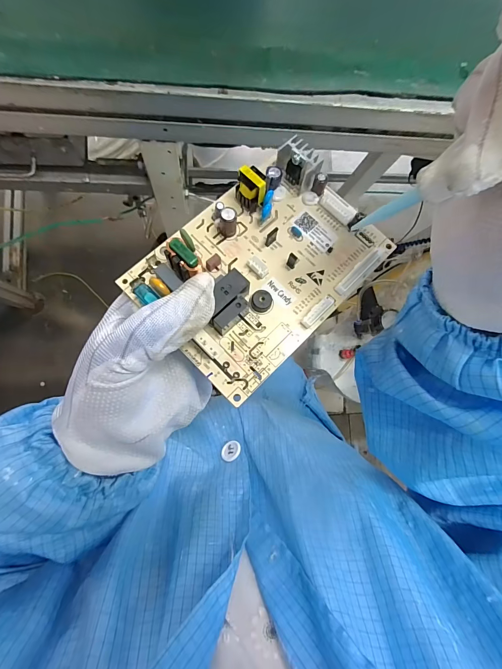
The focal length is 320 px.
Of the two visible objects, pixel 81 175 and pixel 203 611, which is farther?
pixel 81 175

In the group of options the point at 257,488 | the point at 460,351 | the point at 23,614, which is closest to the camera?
the point at 460,351

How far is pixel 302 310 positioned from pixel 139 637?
19.8 cm

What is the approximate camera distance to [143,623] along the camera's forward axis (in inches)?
6.89

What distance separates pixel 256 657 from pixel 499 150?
253 millimetres

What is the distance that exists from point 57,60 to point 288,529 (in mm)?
403

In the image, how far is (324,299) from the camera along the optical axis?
18.7cm

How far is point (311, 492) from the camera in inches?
9.04

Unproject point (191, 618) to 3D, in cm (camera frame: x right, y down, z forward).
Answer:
(-3.0, 14.2, 15.8)

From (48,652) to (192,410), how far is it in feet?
0.467

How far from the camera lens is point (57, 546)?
18.5 centimetres

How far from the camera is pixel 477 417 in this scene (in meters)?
0.147

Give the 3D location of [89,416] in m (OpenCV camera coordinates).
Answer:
(-0.081, 0.041, 0.160)

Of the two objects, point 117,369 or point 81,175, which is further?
point 81,175

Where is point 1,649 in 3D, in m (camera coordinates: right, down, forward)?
(-0.118, 0.149, 0.150)

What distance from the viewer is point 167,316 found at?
150 millimetres

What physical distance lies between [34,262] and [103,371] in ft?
3.736

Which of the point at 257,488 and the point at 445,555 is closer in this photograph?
the point at 445,555

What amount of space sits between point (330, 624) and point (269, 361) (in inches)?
5.32

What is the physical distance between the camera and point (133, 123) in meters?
0.311

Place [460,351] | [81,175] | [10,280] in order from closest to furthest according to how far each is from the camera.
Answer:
[460,351] → [81,175] → [10,280]

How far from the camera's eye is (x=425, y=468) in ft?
0.696

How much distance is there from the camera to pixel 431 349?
6.18 inches
